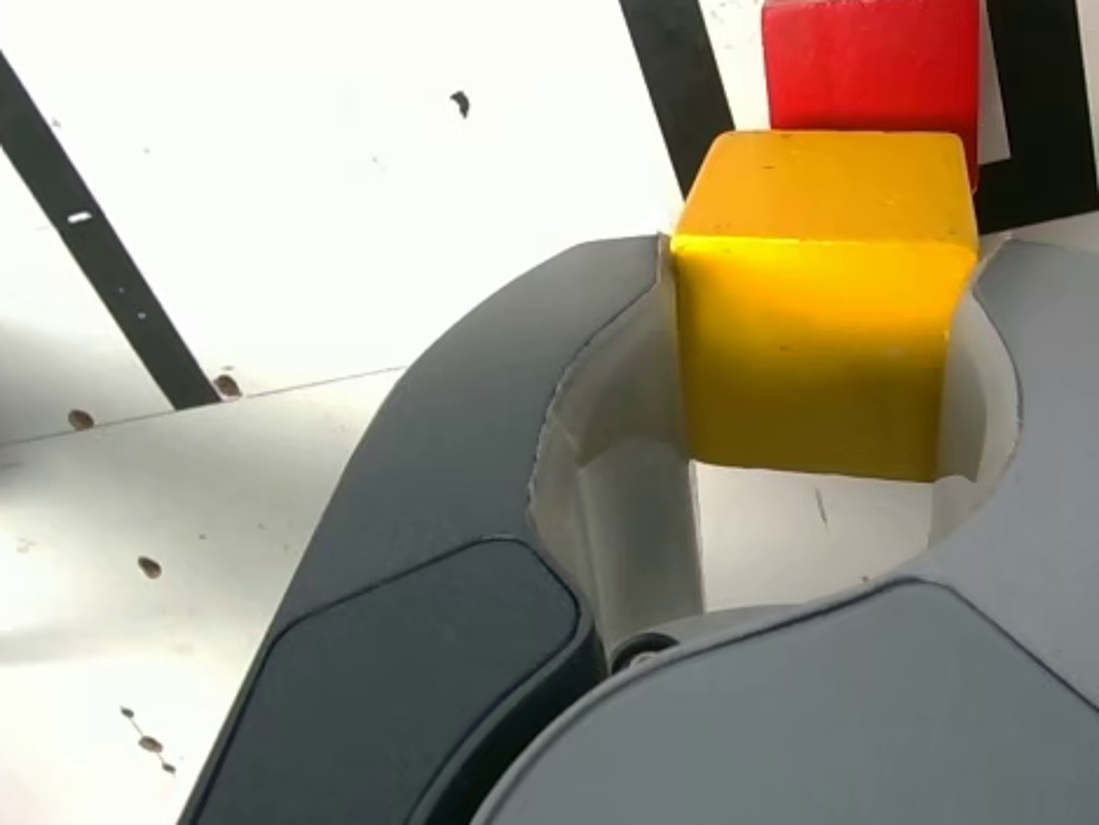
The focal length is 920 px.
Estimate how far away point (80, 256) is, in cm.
27.8
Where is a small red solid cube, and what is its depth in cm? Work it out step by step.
Pixel: (870, 48)
Edges: (767, 71), (978, 71)
Span in pixels = 978 − 767 = 211 px
True span ≈ 3.9 cm
Distance from the camera = focal length × true span ÷ span in pixels = 920 × 3.9 ÷ 211 = 17.0 cm
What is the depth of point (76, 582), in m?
0.357
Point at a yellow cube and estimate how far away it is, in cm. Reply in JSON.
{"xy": [851, 390], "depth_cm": 11.9}
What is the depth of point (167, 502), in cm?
32.6
